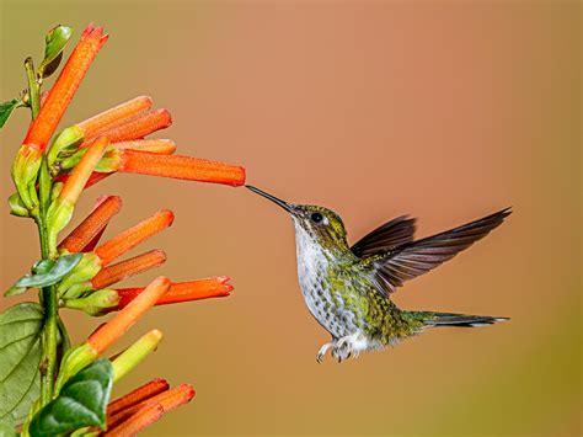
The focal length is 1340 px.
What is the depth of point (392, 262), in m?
0.365
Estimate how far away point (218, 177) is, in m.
0.248
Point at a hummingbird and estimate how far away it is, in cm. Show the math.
Position in the image: (372, 276)
Edges: (298, 271), (507, 318)
Span in the image = √((507 − 298)² + (318 − 271)²) = 214 px
Physical span ≈ 5.8 cm
Depth = focal length × physical span ÷ span in the image = 1340 × 5.8 ÷ 214 = 36.3 cm
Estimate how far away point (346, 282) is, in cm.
36.3
